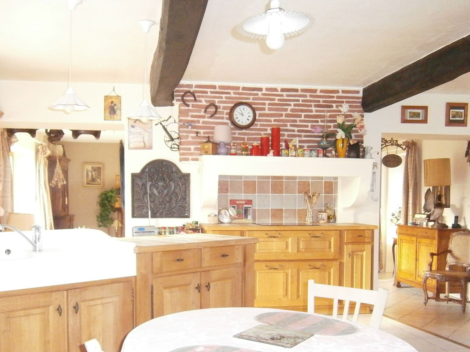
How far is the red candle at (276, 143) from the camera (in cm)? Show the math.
Endpoints: (275, 127), (275, 156)
Real span ~ 31.0 cm
Apparent span = 156 - 127 = 29 px
Focal length ~ 500 px
Distance = focal length * real span / apparent span = 500 * 31.0 / 29 = 534.5 cm
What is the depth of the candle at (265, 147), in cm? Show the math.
Endpoints: (265, 136), (265, 156)
Real span ~ 20.9 cm
Apparent span = 156 - 136 = 20 px
Distance = focal length * real span / apparent span = 500 * 20.9 / 20 = 522.5 cm
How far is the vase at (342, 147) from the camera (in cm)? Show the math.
Endpoints: (341, 137), (341, 158)
Real span ~ 21.4 cm
Apparent span = 158 - 137 = 21 px
Distance = focal length * real span / apparent span = 500 * 21.4 / 21 = 509.5 cm
